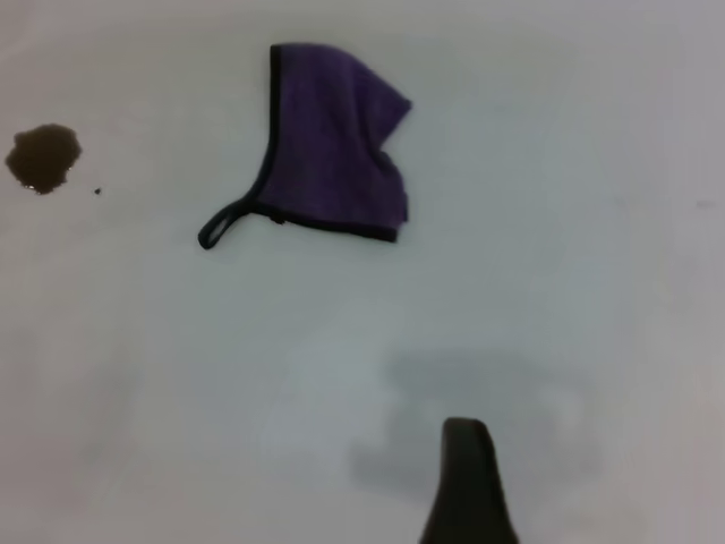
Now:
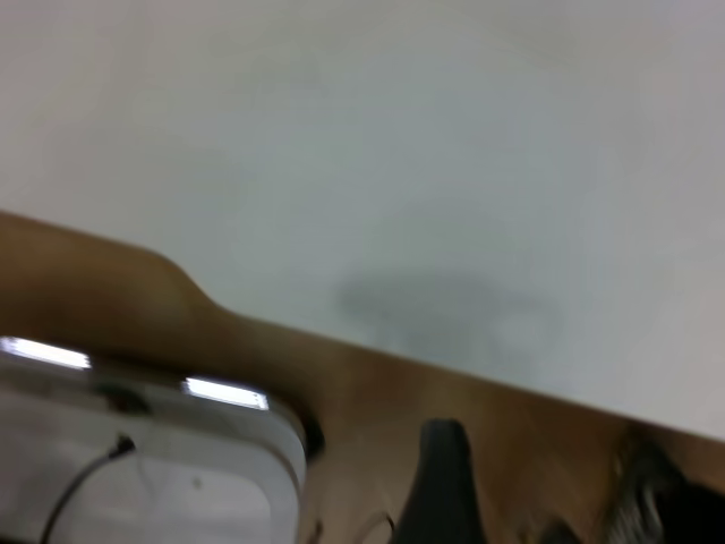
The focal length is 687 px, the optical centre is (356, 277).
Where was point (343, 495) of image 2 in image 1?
out of view
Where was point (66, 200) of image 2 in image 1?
[71, 524]
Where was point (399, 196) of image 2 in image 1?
[379, 459]
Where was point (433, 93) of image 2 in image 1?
[391, 358]
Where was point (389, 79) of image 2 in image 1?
[349, 354]
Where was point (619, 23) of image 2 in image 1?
[545, 264]
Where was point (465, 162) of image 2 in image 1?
[433, 416]
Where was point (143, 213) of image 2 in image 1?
[143, 523]
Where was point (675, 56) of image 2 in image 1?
[604, 283]
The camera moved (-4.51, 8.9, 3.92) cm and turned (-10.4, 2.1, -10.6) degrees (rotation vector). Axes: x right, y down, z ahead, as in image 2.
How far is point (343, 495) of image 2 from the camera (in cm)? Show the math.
Match in image 1: out of view, so can't triangulate
Depth by eye ≈ 45.1 cm
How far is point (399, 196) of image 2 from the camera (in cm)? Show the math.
Match in image 1: (379, 459)
Lens distortion: small
Without the rotation = (379, 459) rotated by (10.4, -2.1, 10.6) degrees = (332, 330)
Disparity in y = 330 - 196 = 134 px
Pixels from centre = 330 - 277 = 53 px
Depth = (focal length × move down - pixels from centre × move ahead) / disparity = (687 × 8.9 - 53 × 3.92) / 134 = (6114.3 - 207.76) / 134 = 5906.54 / 134 = 44.1 cm
